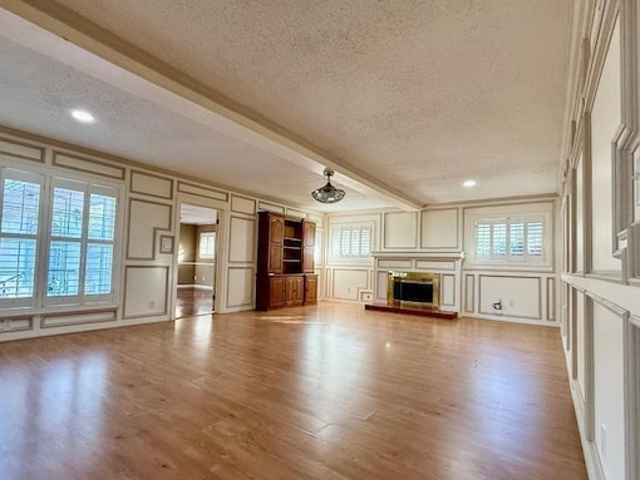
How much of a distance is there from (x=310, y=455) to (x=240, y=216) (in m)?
5.65

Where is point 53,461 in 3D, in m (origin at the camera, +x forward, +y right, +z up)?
(1.66, -1.41, -1.18)

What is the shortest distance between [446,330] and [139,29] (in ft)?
17.9

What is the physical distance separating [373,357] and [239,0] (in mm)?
3430

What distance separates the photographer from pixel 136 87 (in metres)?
2.47

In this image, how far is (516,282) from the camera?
6582mm

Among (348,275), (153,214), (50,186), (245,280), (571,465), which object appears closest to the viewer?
(571,465)

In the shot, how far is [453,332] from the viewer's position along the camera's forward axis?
17.3 feet

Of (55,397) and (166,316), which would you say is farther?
(166,316)

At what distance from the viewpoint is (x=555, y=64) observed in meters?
2.40

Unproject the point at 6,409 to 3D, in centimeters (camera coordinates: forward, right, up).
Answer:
(221, -220, -119)

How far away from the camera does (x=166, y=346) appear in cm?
393

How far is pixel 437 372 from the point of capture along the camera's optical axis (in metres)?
3.28

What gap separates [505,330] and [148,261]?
240 inches

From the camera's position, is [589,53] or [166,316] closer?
[589,53]

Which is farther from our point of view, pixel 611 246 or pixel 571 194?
pixel 571 194

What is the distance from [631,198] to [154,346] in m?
4.37

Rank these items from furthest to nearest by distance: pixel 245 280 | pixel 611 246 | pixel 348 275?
pixel 348 275
pixel 245 280
pixel 611 246

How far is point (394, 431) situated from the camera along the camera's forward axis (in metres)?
2.10

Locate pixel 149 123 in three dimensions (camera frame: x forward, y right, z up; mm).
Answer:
(3587, -1867, 1270)

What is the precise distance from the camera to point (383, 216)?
850cm

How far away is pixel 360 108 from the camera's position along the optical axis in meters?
3.10

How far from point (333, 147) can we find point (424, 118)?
1171 millimetres
